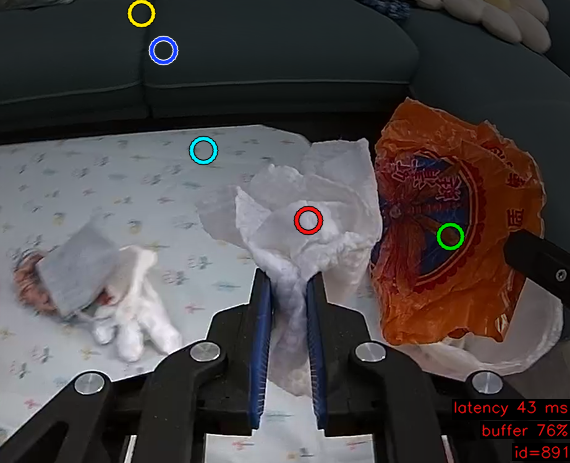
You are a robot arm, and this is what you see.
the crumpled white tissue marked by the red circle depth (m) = 0.123
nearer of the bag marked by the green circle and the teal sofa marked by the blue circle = bag
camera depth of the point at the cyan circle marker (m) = 0.479
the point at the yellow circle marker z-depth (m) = 0.801
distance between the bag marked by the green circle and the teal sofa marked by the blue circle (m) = 0.773
